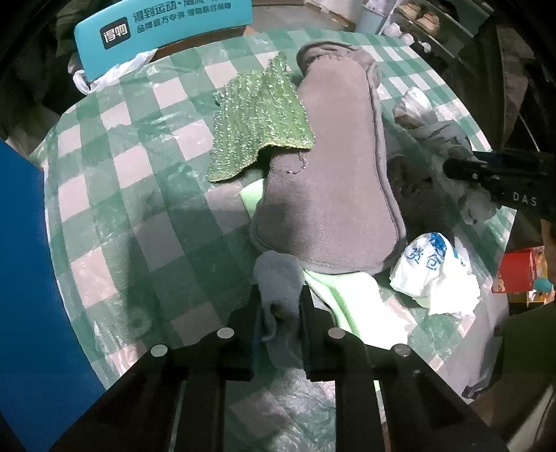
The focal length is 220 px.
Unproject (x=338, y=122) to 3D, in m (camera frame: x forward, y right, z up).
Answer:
(0.131, 0.040, 0.070)

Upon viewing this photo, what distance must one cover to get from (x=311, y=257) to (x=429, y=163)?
7.80 inches

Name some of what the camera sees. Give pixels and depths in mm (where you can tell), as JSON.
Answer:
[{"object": "blue panel", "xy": [19, 280]}, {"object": "teal sign", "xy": [162, 26]}, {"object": "small grey-blue cloth", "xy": [278, 280], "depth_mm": 110}, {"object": "glittery green cloth", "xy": [258, 119], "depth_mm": 128}, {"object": "light green cloth", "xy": [337, 294], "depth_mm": 126}]

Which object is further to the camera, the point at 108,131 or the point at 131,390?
the point at 108,131

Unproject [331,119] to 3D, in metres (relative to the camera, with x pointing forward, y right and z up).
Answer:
(0.130, 0.035, 0.070)

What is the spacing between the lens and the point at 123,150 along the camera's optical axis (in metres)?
0.14

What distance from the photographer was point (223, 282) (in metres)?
0.14

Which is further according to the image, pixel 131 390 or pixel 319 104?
pixel 319 104

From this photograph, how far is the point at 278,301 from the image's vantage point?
10.3 cm

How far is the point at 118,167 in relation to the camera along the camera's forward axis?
0.14m

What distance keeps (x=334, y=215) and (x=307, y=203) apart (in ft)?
0.06

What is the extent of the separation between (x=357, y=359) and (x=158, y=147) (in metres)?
0.19

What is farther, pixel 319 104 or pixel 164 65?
pixel 164 65

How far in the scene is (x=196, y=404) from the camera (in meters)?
0.04

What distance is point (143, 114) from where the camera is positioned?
0.502ft

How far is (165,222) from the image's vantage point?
137 millimetres

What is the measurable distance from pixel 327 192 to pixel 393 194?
6.7 cm

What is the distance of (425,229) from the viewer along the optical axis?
147 mm
